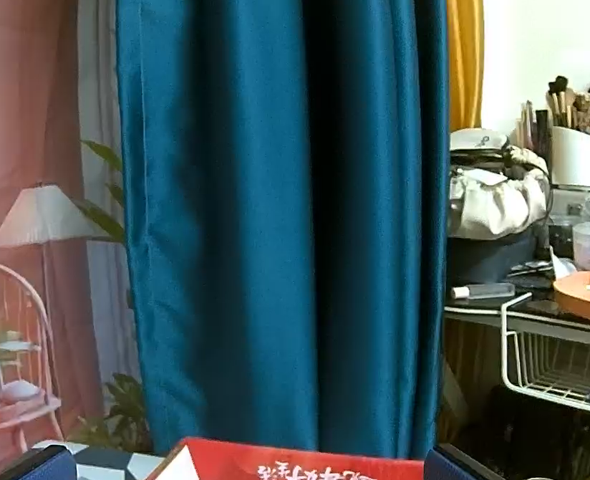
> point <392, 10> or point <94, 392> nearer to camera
point <392, 10>
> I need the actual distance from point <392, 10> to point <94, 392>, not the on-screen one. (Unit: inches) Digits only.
40.0
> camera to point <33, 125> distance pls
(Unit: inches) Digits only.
40.3
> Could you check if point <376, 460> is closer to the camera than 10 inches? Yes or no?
No
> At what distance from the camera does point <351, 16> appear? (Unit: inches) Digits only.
24.4
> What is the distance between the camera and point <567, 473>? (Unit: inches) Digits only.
34.8
